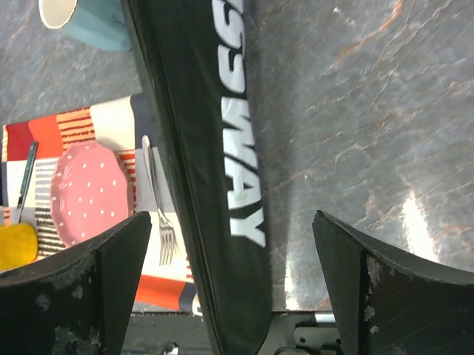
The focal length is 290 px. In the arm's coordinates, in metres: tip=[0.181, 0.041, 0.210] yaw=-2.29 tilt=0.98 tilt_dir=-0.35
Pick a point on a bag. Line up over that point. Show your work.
Bag: pixel (215, 148)
Going straight down, the gripper lands at: (317, 198)
Offset right in the image ≈ -0.062 m
Offset up in the image ≈ 0.049 m
Image right, in the arm's axes = (cos(yaw), sin(yaw)) = (cos(-2.29), sin(-2.29)) = (-0.659, -0.752)
Image up, in the arm's axes = (-sin(yaw), cos(yaw)) = (0.752, -0.659)
Move = offset right × image right + offset up × image up = -0.062 × (-0.659, -0.752) + 0.049 × (0.752, -0.659) = (0.078, 0.014) m
Goal = tip + move = (0.181, 0.041) + (0.078, 0.014) = (0.259, 0.055) m
Length of the move = √(0.078² + 0.014²) = 0.079 m
Lined up before the move (within 0.02 m)? 0.079 ≥ 0.02, so no
